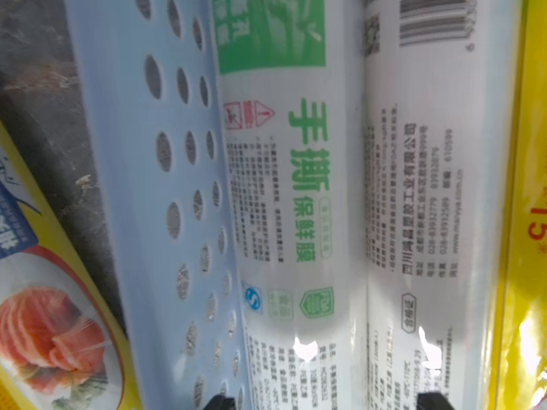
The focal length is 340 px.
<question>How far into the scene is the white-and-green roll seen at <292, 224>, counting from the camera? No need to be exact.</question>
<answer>0.10 metres.</answer>
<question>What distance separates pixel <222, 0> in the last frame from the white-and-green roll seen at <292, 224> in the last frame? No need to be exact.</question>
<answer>0.06 metres.</answer>
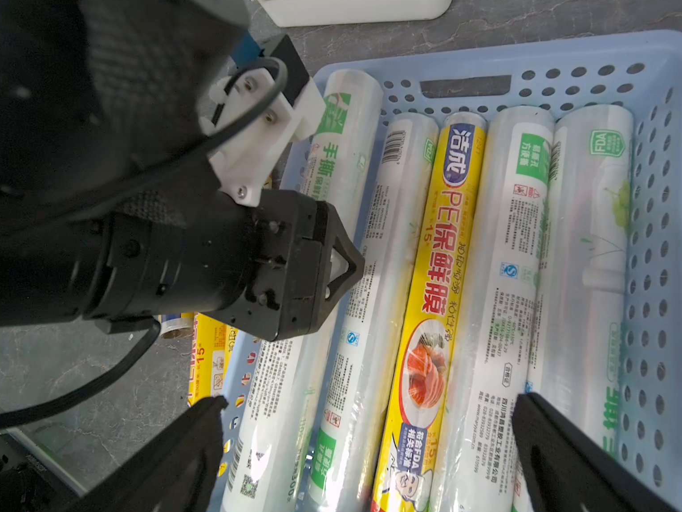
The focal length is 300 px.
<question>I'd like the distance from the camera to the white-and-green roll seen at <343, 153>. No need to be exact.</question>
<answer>0.23 metres.</answer>
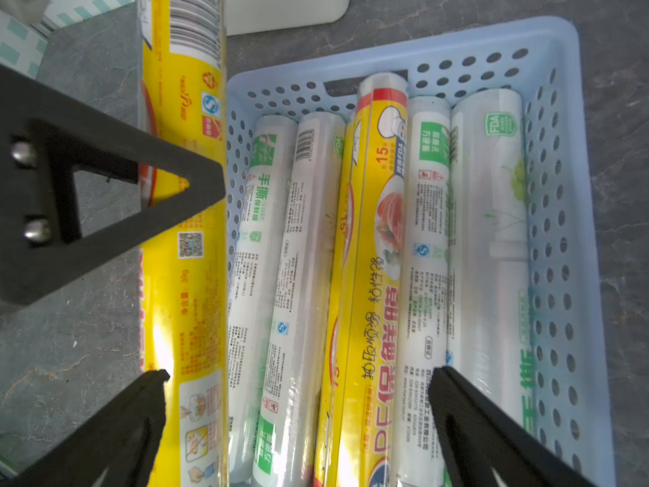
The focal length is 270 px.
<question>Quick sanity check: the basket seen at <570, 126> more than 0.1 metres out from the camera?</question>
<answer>Yes.</answer>
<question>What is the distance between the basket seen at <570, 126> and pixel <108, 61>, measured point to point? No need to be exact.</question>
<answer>0.66 metres.</answer>
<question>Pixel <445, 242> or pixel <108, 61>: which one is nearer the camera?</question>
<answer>Pixel <445, 242>.</answer>
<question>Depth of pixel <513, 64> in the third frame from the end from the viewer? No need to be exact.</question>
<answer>0.09 metres.</answer>
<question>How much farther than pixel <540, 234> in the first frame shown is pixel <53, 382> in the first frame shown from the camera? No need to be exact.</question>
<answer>0.04 metres.</answer>
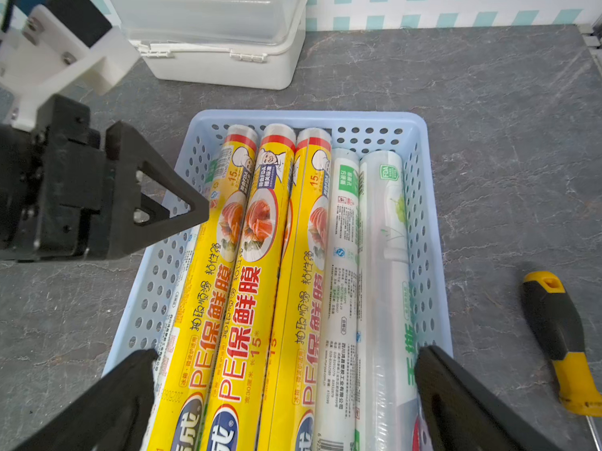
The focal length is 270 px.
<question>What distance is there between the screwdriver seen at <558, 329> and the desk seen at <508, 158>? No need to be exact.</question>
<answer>0.20 metres.</answer>
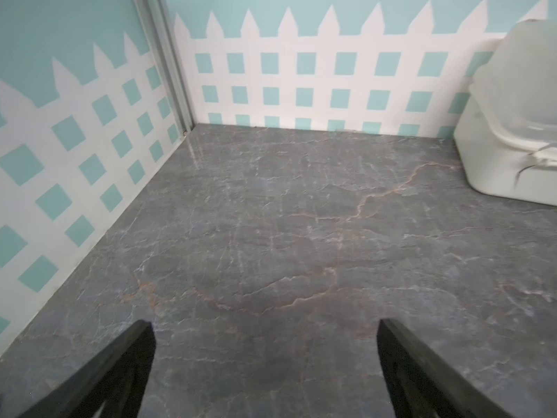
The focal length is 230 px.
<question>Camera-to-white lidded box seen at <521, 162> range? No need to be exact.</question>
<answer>0.26 metres.</answer>
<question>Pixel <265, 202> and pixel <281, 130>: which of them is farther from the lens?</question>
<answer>Pixel <281, 130>.</answer>
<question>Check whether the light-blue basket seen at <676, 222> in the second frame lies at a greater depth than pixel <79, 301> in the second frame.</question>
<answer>Yes.</answer>
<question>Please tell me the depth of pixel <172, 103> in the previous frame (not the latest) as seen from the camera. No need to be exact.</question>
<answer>0.44 metres.</answer>
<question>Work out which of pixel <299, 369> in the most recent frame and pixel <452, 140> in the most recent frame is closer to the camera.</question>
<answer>Pixel <299, 369> in the most recent frame.</answer>
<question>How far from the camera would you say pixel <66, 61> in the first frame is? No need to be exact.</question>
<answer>0.15 metres.</answer>
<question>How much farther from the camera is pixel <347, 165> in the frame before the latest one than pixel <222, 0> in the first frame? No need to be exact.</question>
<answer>0.21 metres.</answer>
